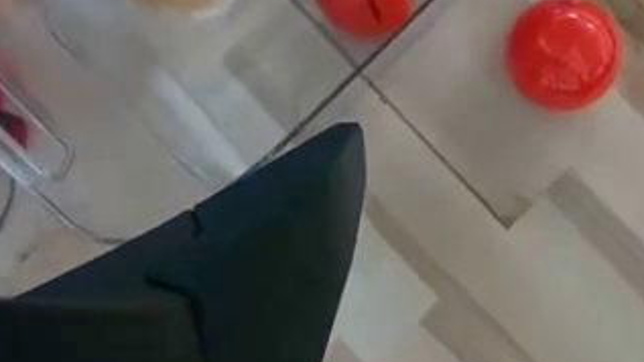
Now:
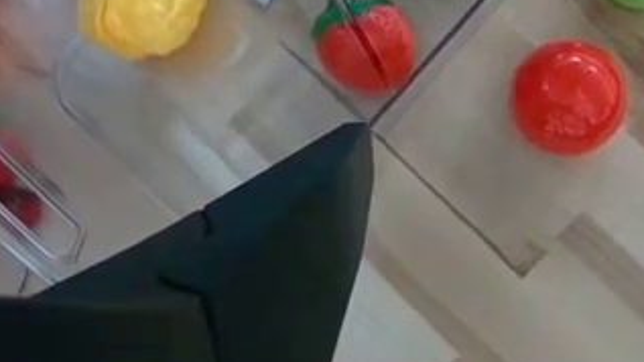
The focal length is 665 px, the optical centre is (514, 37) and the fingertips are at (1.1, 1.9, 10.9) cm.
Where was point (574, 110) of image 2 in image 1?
[568, 66]
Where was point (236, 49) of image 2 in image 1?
out of view
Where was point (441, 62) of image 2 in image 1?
[437, 11]
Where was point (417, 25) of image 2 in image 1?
out of view
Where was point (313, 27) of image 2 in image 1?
out of view
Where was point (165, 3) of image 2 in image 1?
out of view
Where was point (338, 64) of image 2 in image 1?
[334, 6]
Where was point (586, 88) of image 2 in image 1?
[581, 45]
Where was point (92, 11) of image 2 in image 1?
out of view
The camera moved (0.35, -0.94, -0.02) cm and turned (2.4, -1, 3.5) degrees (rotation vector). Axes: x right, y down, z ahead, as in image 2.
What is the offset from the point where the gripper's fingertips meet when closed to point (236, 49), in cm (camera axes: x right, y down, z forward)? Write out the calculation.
Same point in image 1: out of view, so can't triangulate
Estimated depth ≈ 33.0 cm
Right of the camera = (x - centre x) * depth / focal length = (236 - 514) * 33.0 / 665 = -13.8 cm
Down from the camera = (y - centre y) * depth / focal length = (49 - 37) * 33.0 / 665 = 0.6 cm
From the fingertips = (right, down, depth) - fingertips = (-13.8, 0.6, 33.0) - (1.1, 1.9, 10.9) = (-14.9, -1.3, 22.1) cm
If I closed now, would that point be between the fingertips? no
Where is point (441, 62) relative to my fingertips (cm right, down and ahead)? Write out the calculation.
Same point in image 1: (437, 11)
Lens distortion: small
With the camera's turn undone = (437, 11) rotated by (-2.4, 1, -3.5) degrees = (448, 43)
Shift in y = 43 - 62 = -19 px
Pixels from centre = 43 - 37 = 6 px
Depth = (focal length * move down - pixels from centre * move ahead) / shift = (665 * (-0.94) - 6 * (-0.02)) / (-19) = (-625.1 - (-0.12)) / (-19) = -624.98 / (-19) = 32.9 cm
Right of the camera = (x - centre x) * depth / focal length = (441 - 514) * 32.9 / 665 = -3.6 cm
Down from the camera = (y - centre y) * depth / focal length = (62 - 37) * 32.9 / 665 = 1.2 cm
From the fingertips = (right, down, depth) - fingertips = (-3.6, 1.2, 32.9) - (1.1, 1.9, 10.9) = (-4.7, -0.7, 22.0) cm
If I closed now, would that point be between the fingertips? no
